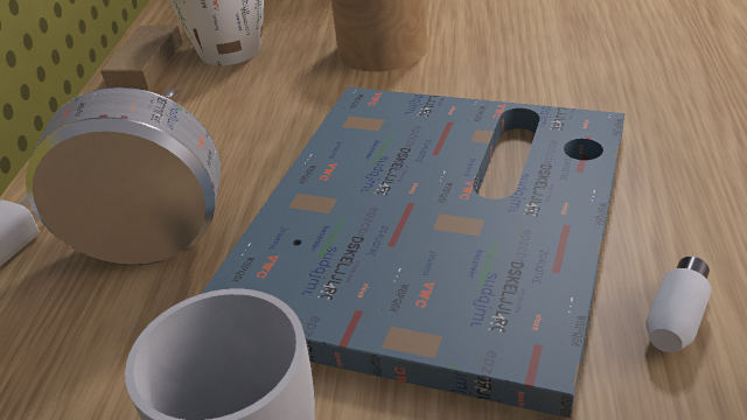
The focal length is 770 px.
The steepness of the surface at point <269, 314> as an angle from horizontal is 90°.
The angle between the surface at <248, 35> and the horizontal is 76°.
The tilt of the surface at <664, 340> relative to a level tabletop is 90°.
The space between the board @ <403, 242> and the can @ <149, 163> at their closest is 15mm.
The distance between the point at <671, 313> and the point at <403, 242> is 120mm.
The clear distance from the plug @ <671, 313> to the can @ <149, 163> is 197mm.
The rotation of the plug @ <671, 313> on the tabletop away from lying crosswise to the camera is 60°.
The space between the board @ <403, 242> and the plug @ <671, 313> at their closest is 22mm.
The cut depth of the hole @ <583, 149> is 10mm.
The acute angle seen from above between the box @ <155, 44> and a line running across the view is 81°.
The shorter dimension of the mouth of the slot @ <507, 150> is 22mm.
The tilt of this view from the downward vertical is 52°.
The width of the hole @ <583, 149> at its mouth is 20mm.
